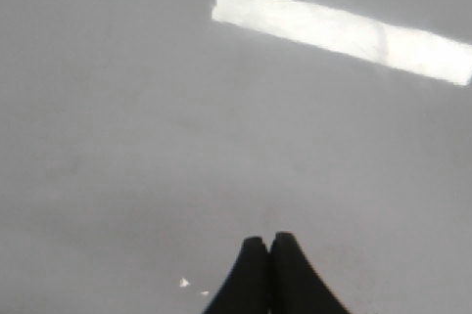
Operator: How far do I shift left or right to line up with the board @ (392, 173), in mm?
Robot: 51 mm to the right, roughly.
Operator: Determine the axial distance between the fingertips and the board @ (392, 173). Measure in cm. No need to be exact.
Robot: It's 8 cm.
